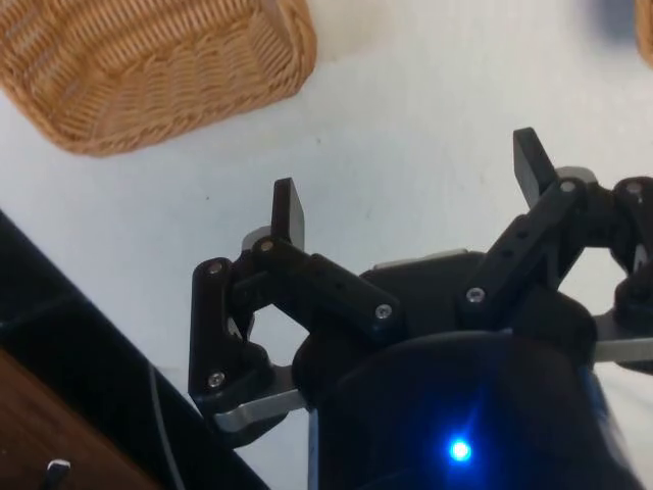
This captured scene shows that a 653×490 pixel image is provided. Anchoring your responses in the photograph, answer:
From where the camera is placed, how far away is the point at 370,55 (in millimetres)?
434

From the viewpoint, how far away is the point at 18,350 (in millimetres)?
859

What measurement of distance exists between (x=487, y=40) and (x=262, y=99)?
16.0 centimetres

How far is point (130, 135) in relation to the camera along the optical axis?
0.411 metres

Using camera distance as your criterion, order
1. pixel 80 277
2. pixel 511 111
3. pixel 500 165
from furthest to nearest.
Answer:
1. pixel 80 277
2. pixel 500 165
3. pixel 511 111

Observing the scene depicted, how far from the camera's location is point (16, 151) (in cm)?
50.6

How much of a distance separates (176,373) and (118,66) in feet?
1.258

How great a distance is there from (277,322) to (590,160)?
331 mm

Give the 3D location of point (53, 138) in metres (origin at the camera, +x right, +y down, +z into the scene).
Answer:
(-0.182, -0.078, 0.414)

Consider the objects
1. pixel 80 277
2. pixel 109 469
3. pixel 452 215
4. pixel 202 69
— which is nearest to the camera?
pixel 202 69

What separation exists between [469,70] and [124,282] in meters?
0.377

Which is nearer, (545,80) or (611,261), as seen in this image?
(545,80)

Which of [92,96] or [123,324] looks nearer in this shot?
[92,96]

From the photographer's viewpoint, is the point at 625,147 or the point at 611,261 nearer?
the point at 625,147

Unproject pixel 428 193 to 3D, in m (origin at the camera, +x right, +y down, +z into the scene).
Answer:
(0.083, -0.052, 0.515)

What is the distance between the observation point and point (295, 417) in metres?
0.766

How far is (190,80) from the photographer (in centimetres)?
41.5

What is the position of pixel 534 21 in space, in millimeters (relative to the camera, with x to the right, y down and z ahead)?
(136, -155, 414)

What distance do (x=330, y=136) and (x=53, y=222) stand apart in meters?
0.266

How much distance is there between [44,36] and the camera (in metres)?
0.408

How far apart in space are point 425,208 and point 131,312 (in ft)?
1.058

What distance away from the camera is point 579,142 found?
477 mm

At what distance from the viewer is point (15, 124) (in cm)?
48.8
